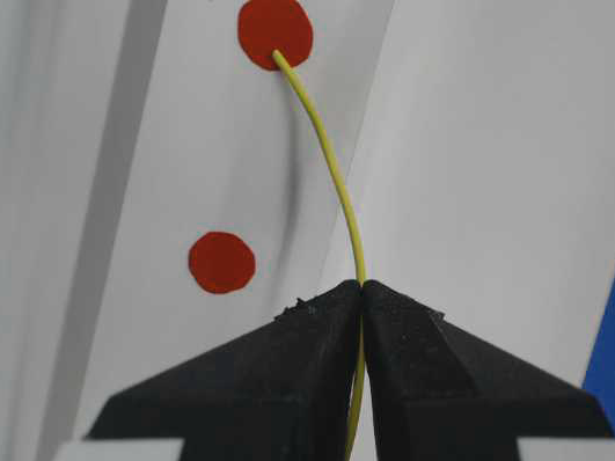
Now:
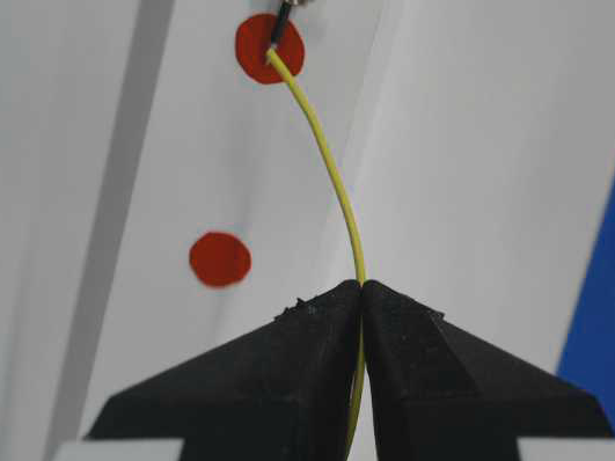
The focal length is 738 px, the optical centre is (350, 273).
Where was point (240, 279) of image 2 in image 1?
[243, 284]
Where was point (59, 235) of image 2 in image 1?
[48, 233]
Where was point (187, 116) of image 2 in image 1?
[184, 106]
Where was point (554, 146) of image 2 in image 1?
[581, 138]
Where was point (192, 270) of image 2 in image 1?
[192, 273]
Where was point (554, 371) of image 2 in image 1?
[577, 378]
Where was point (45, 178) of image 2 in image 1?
[33, 172]
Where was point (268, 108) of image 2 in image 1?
[273, 97]
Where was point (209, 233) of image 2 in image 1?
[210, 233]
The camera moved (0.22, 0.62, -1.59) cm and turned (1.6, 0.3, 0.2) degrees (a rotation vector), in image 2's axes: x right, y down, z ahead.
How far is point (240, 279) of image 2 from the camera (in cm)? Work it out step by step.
In image 1: (243, 284)
Lens distortion: small
Without the rotation = (243, 284) rotated by (-1.6, -0.3, -0.2) degrees = (239, 305)
Shift in y = 305 - 279 = 26 px
Pixels from centre = 305 - 273 = 32 px
Depth = (focal length * move down - pixels from centre * move ahead) / shift = (738 * 0.62 - 32 * (-1.59)) / 26 = (457.56 - (-50.88)) / 26 = 508.44 / 26 = 19.6 cm
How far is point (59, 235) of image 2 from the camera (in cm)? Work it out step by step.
In image 1: (48, 233)
Lens distortion: small
Without the rotation = (48, 233) rotated by (-1.6, -0.3, -0.2) degrees = (44, 255)
Shift in y = 255 - 235 = 20 px
Pixels from centre = 255 - 273 = -18 px
Depth = (focal length * move down - pixels from centre * move ahead) / shift = (738 * 0.62 - (-18) * (-1.59)) / 20 = (457.56 - 28.62) / 20 = 428.94 / 20 = 21.4 cm
